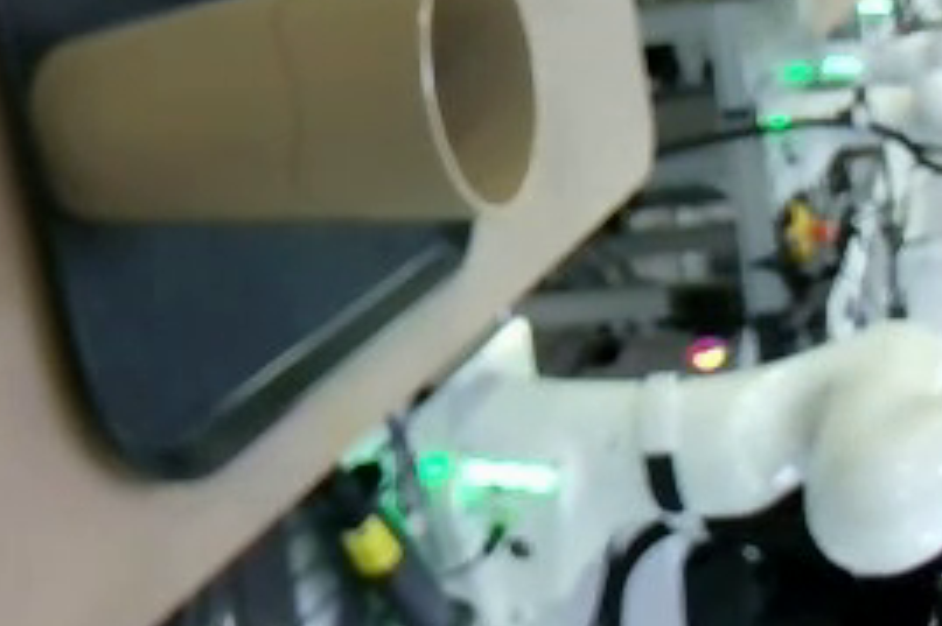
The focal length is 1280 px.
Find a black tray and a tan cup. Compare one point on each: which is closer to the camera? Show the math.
Black tray: pixel (197, 326), depth ≈ 49.5 cm
Tan cup: pixel (362, 89), depth ≈ 35.1 cm
Depths: 35.1 < 49.5
Closer: tan cup
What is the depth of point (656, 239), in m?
2.822
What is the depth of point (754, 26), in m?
2.482
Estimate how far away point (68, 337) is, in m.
0.428
